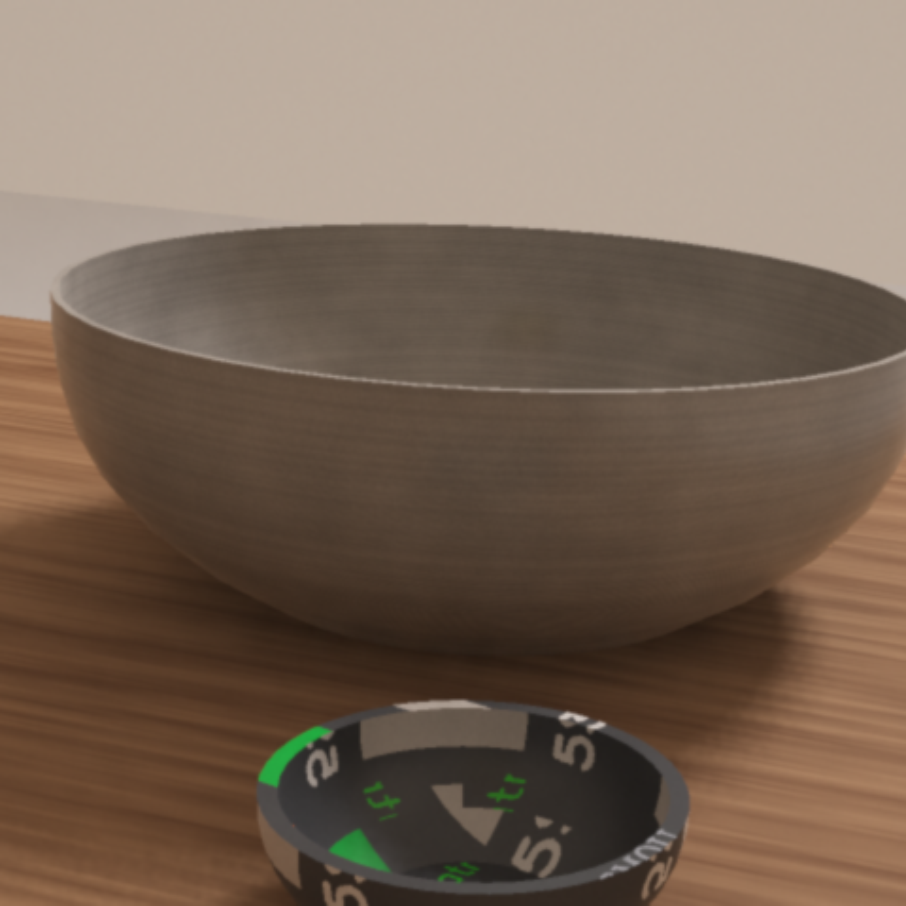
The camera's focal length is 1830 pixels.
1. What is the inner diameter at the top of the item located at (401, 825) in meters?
around 0.075 m
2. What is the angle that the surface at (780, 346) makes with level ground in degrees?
around 75°
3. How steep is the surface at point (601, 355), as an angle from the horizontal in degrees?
around 65°
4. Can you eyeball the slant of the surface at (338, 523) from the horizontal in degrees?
around 69°
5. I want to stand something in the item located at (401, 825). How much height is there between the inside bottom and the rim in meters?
around 0.027 m
